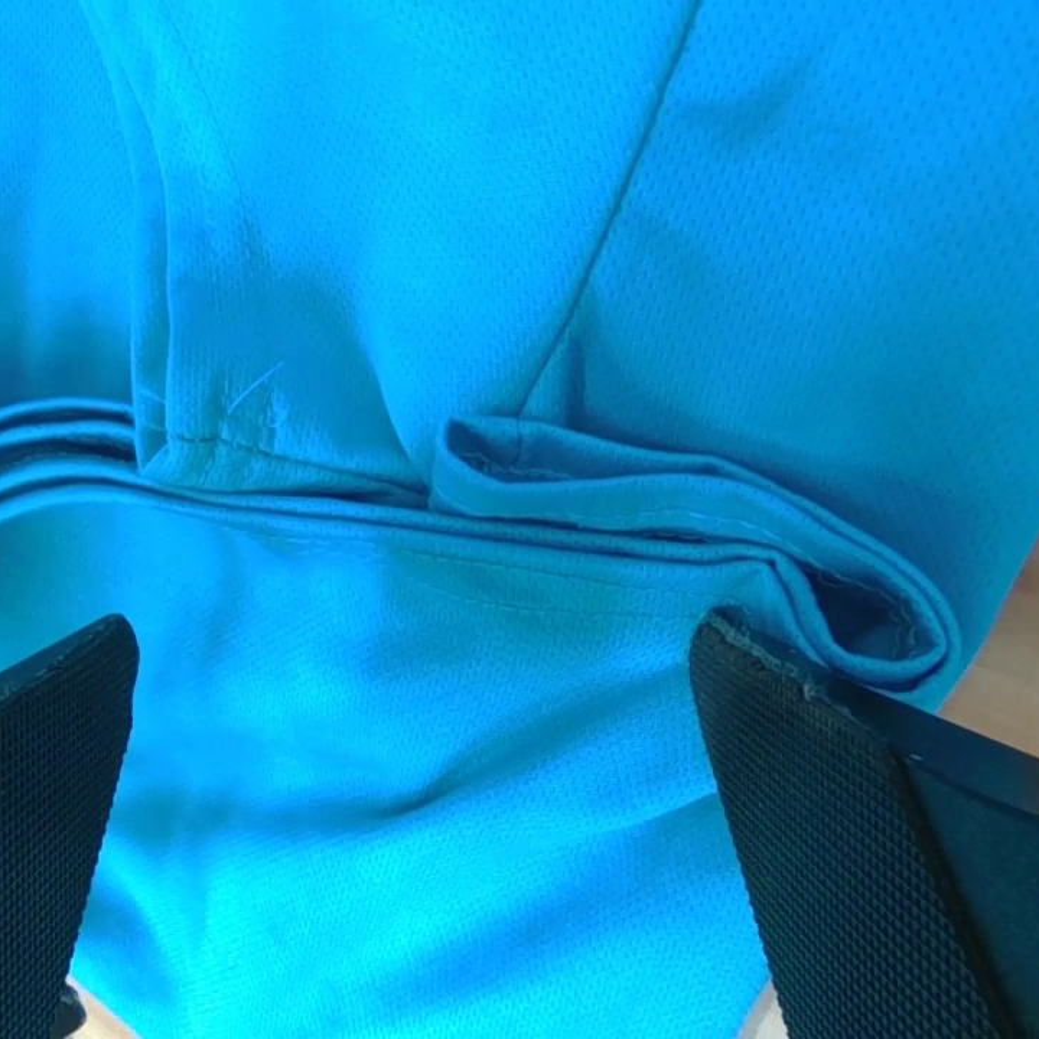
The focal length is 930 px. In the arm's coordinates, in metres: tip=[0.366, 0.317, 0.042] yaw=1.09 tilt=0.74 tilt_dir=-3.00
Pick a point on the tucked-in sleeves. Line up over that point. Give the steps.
Tucked-in sleeves: at (380, 492)
Spot straight below the gripper: (454, 597)
Offset right in the image ≈ -0.014 m
Offset up in the image ≈ 0.016 m
Image right, in the arm's axes = (cos(yaw), sin(yaw)) = (cos(1.09), sin(1.09)) = (0.462, 0.887)
Image up, in the arm's axes = (-sin(yaw), cos(yaw)) = (-0.887, 0.462)
Move = offset right × image right + offset up × image up = -0.014 × (0.462, 0.887) + 0.016 × (-0.887, 0.462) = (-0.021, -0.005) m
Goal = tip + move = (0.366, 0.317) + (-0.021, -0.005) = (0.345, 0.312) m
Length of the move = √((-0.021)² + (-0.005)²) = 0.022 m
Lined up to begin with (within 0.02 m)? 0.022 ≥ 0.02, so no
